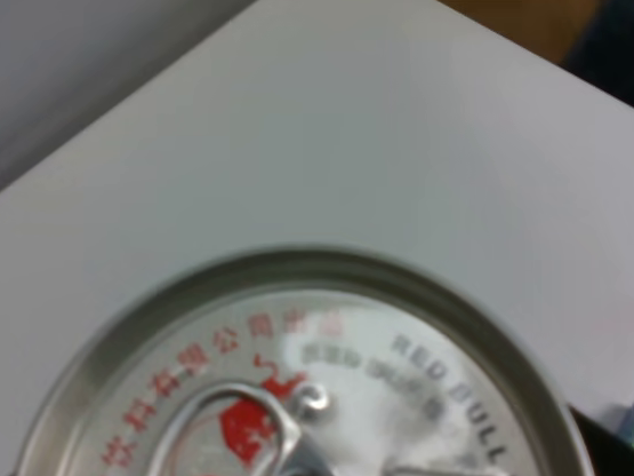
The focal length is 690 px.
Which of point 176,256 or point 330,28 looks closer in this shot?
point 176,256

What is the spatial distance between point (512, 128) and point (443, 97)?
0.052 metres

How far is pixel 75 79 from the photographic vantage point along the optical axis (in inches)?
20.36

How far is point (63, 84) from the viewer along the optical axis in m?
0.508

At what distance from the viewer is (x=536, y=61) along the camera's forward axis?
518mm

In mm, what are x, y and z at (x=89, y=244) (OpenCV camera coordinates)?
(-136, 4, 414)

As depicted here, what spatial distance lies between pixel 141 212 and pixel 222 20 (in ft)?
0.894

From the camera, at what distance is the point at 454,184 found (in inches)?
18.03

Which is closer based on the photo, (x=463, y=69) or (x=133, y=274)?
(x=133, y=274)

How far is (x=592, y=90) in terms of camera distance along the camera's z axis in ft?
1.666

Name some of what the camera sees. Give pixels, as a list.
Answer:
- drink can [315, 414]

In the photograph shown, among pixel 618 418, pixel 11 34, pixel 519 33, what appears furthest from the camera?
pixel 519 33

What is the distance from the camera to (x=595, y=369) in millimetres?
402

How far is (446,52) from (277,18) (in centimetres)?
12.8

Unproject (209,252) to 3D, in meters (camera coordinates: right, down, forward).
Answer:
(-0.065, 0.009, 0.416)

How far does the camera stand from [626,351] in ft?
1.340

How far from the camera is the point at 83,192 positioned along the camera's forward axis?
1.416 feet

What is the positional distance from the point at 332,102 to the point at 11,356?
10.26 inches
